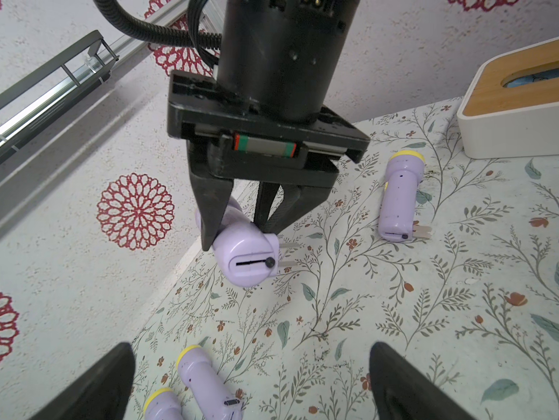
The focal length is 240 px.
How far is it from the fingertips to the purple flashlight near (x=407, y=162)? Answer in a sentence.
The distance separating the purple flashlight near (x=407, y=162) from the fingertips is 33.6 cm.
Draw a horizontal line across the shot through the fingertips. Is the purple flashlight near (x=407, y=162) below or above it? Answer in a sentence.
The purple flashlight near (x=407, y=162) appears above the fingertips in the shot.
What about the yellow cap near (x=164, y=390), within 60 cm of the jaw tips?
Yes.
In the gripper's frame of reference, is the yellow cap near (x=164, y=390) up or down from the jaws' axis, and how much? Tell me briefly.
Move 27.1 cm down.
